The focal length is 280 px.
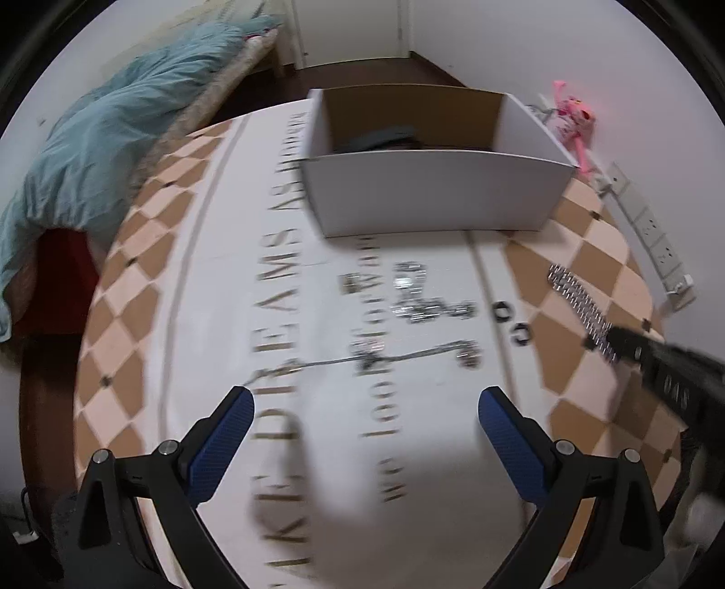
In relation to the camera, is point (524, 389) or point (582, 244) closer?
point (524, 389)

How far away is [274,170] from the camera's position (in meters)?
0.24

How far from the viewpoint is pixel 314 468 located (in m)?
0.13

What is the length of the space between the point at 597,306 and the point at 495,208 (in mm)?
112

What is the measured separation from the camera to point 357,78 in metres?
1.35

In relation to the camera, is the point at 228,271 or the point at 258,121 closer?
the point at 228,271

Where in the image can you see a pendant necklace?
[372,358]

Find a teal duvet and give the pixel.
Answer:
(100,150)

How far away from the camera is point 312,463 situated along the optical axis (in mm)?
132

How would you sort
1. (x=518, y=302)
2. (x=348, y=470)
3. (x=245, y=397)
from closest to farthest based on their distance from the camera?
(x=245, y=397)
(x=348, y=470)
(x=518, y=302)

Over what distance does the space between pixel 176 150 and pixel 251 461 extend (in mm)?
432

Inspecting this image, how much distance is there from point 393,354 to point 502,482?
0.329ft

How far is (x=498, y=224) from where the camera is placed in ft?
0.61

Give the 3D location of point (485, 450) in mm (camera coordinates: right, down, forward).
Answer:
(67, 78, 128)

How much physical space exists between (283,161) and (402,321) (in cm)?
20.3

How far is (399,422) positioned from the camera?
14.0 cm

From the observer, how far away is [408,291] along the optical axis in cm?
17.2

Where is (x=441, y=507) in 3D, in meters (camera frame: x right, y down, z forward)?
(0.041, 0.107, 0.116)

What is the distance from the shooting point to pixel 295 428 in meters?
0.14
